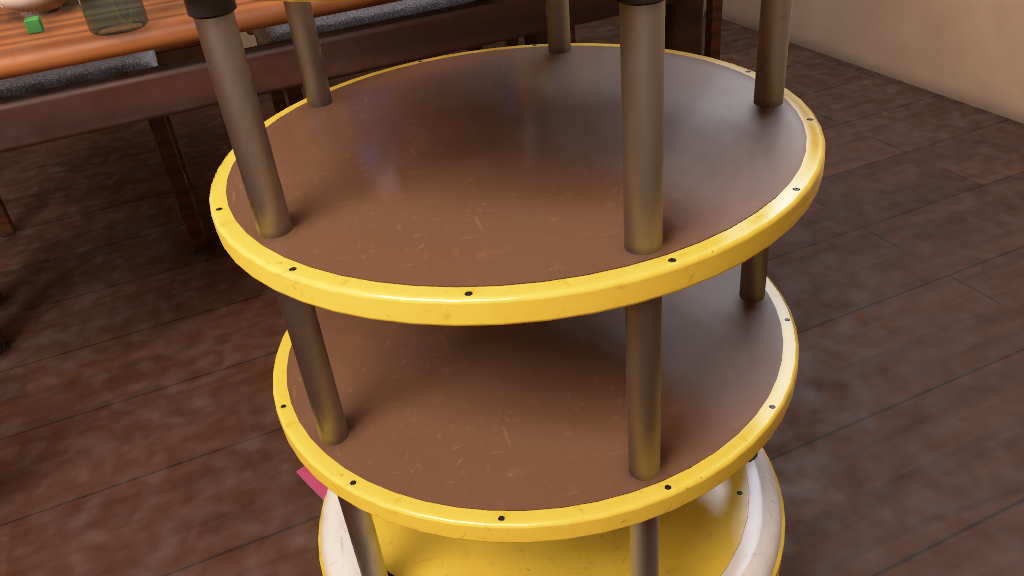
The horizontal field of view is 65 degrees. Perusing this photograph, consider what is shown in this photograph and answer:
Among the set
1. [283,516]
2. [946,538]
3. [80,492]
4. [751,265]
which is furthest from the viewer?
[80,492]

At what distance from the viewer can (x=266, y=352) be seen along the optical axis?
5.485ft

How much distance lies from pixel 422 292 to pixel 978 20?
91.54 inches

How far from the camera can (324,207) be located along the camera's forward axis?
0.694 m

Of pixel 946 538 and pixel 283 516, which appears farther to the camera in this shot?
pixel 283 516

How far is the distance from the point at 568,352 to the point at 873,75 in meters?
2.242

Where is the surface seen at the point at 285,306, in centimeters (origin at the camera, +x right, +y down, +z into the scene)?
(-19.4, 1.6, 69.2)

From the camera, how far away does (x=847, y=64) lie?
2757mm

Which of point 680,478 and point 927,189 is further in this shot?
point 927,189

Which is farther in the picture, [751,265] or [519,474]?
[751,265]

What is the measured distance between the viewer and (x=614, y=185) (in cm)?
67.8

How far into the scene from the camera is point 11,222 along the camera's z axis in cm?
223.1

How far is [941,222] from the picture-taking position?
185.7 centimetres

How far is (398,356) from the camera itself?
889 millimetres

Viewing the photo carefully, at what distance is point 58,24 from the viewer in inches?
41.80

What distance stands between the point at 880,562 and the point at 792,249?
84.3 centimetres

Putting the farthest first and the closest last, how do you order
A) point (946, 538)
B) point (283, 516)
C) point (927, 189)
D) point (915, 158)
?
point (915, 158) > point (927, 189) > point (283, 516) > point (946, 538)

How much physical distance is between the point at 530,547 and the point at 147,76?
76.6cm

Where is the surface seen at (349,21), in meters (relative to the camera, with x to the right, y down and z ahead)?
(-0.380, -0.623, 1.896)

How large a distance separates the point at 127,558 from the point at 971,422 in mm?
1366

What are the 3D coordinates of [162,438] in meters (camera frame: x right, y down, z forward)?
(-0.638, 0.275, 1.479)

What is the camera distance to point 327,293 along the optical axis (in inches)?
23.25

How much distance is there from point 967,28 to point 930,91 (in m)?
0.224
